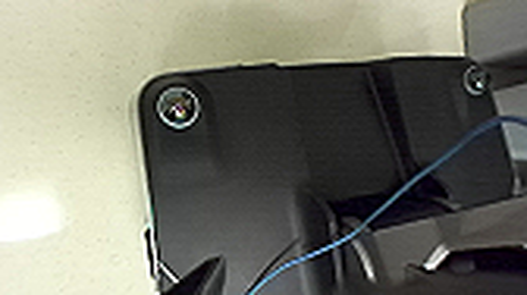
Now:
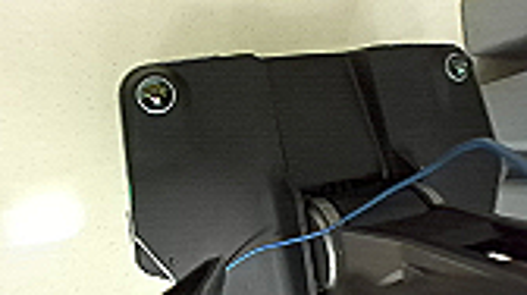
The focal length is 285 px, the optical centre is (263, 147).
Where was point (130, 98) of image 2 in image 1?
[150, 110]
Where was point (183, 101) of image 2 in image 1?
[207, 114]
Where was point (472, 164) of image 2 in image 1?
[488, 178]
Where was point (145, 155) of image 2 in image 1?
[167, 172]
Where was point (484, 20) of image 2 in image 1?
[485, 30]
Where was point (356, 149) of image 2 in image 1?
[378, 162]
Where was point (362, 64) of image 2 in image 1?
[383, 76]
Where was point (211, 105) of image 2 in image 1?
[236, 117]
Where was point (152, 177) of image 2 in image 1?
[174, 195]
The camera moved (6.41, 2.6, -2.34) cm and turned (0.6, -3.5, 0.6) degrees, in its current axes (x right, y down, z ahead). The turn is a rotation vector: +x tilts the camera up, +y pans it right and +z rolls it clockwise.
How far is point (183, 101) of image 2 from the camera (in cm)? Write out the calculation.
Match in image 1: (207, 114)
Lens distortion: small
With the camera's turn undone = (207, 114) rotated by (-0.6, 3.5, -0.6) degrees = (225, 118)
Disparity in x = 225 - 183 = 42 px
Pixels from centre = 225 - 263 = -38 px
Depth = (focal length * move right - pixels from centre * move ahead) / disparity = (285 * 6.41 - (-38) * (-2.34)) / 42 = (1826.85 - 88.92) / 42 = 1737.93 / 42 = 41.4 cm
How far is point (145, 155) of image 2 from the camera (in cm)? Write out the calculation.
Match in image 1: (167, 172)
Lens distortion: small
With the camera's turn undone = (167, 172) rotated by (-0.6, 3.5, -0.6) degrees = (186, 175)
Disparity in x = 186 - 145 = 41 px
Pixels from centre = 186 - 263 = -77 px
Depth = (focal length * move right - pixels from centre * move ahead) / disparity = (285 * 6.41 - (-77) * (-2.34)) / 41 = (1826.85 - 180.18) / 41 = 1646.67 / 41 = 40.2 cm
